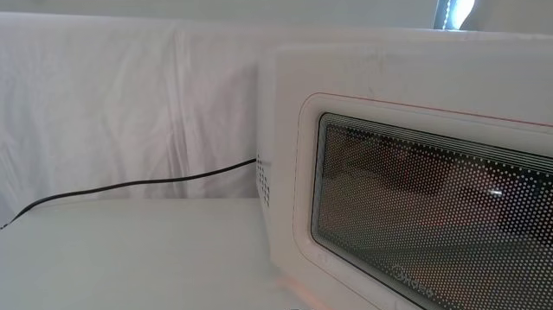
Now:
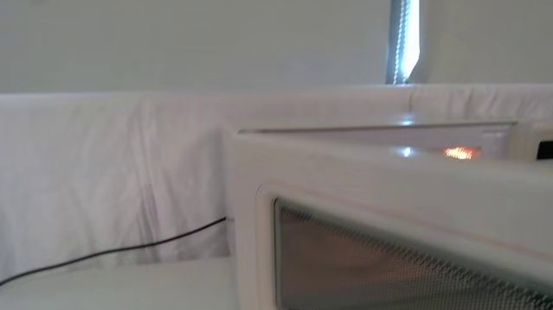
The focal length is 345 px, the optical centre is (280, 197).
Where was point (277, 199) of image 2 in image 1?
[324, 113]
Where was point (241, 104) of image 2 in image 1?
[280, 39]
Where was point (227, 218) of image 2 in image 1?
[257, 159]
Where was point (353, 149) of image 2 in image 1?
[422, 46]
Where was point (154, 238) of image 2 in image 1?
[183, 174]
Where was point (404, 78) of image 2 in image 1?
[454, 27]
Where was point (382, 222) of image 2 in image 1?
[449, 124]
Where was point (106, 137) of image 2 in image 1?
[140, 65]
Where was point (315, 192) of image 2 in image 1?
[370, 100]
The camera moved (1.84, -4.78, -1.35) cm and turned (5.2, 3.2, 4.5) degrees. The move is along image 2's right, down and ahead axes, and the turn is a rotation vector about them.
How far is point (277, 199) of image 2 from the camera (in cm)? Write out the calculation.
Match in image 1: (324, 113)
Lens distortion: small
Without the rotation = (324, 113) rotated by (-5.2, -3.2, -4.5) degrees = (299, 143)
Parallax in y = 143 - 199 = -56 px
Pixels from centre = 143 - 197 = -54 px
Depth = (focal length * move down - pixels from centre * move ahead) / parallax = (345 * (-4.78) - (-54) * (-1.35)) / (-56) = (-1649.1 - 72.9) / (-56) = -1722 / (-56) = 30.8 cm
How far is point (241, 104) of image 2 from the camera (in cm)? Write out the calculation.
Match in image 1: (280, 39)
Lens distortion: small
Without the rotation = (280, 39) rotated by (-5.2, -3.2, -4.5) degrees = (250, 76)
Parallax in y = 76 - 104 = -28 px
Pixels from centre = 76 - 197 = -121 px
Depth = (focal length * move down - pixels from centre * move ahead) / parallax = (345 * (-4.78) - (-121) * (-1.35)) / (-28) = (-1649.1 - 163.35) / (-28) = -1812.45 / (-28) = 64.7 cm
